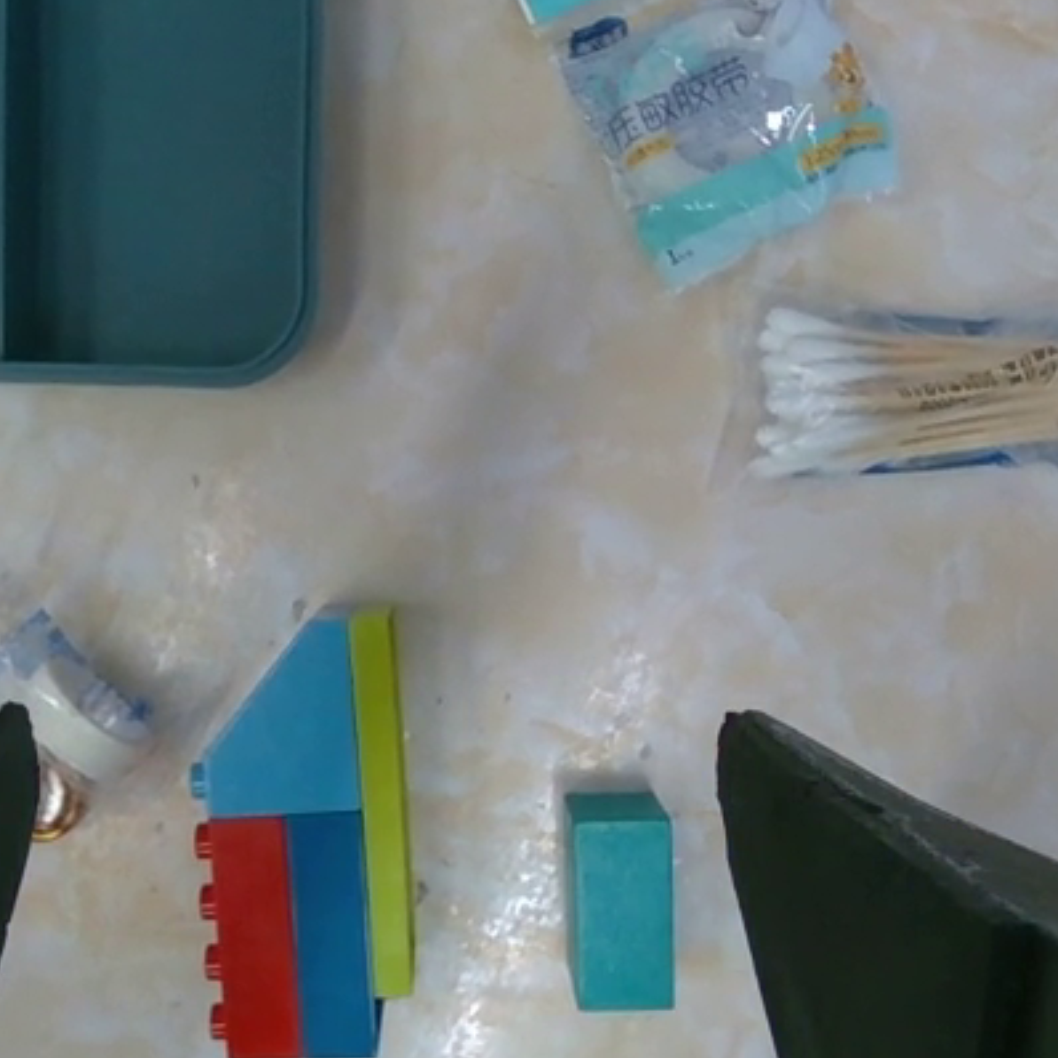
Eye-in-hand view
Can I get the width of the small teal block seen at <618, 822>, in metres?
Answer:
0.025 metres.
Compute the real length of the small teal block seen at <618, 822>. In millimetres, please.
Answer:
55 millimetres.
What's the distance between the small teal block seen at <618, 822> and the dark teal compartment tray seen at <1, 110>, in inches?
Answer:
9.3 inches.
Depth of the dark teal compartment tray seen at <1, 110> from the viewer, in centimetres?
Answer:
28.6 centimetres.
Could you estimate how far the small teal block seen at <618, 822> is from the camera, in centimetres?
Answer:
28.9 centimetres.
